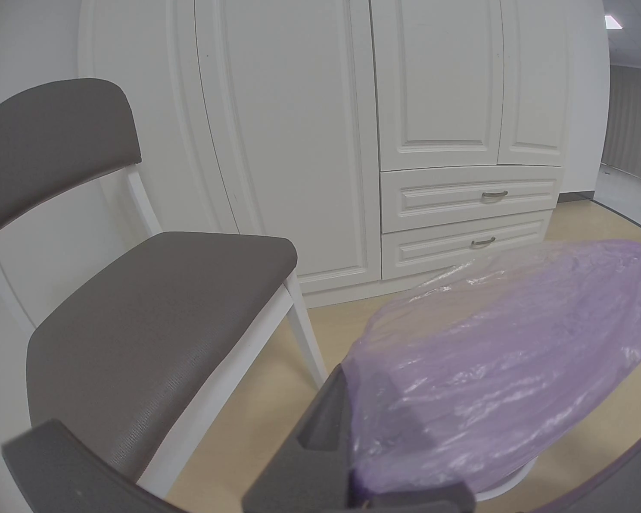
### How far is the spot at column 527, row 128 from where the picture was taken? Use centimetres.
About 45.7 centimetres

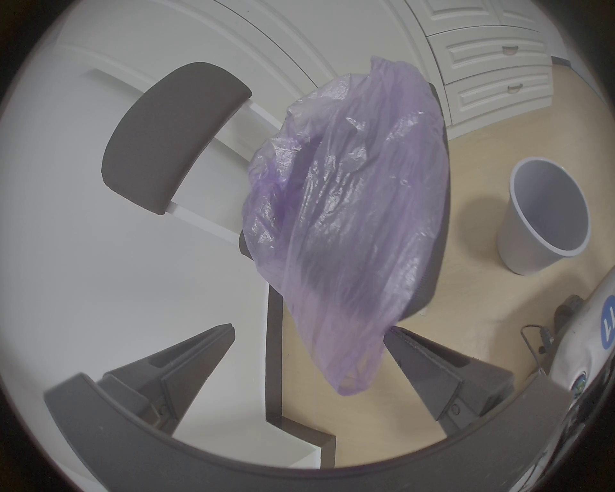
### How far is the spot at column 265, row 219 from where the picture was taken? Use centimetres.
About 19.3 centimetres

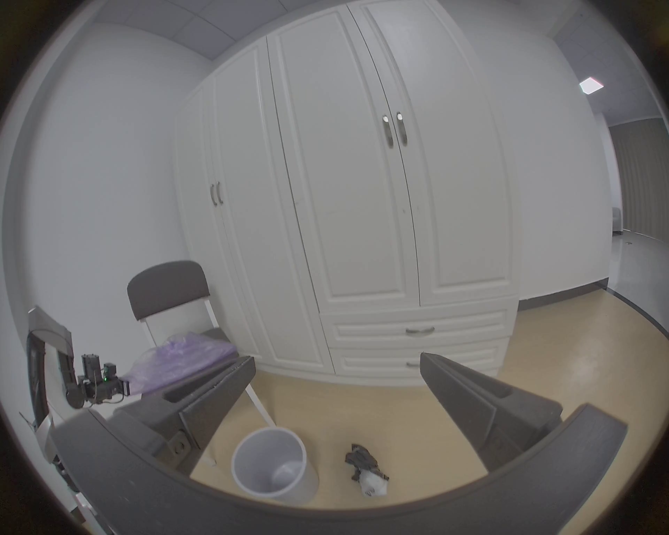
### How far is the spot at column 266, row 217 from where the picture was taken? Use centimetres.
About 68.6 centimetres

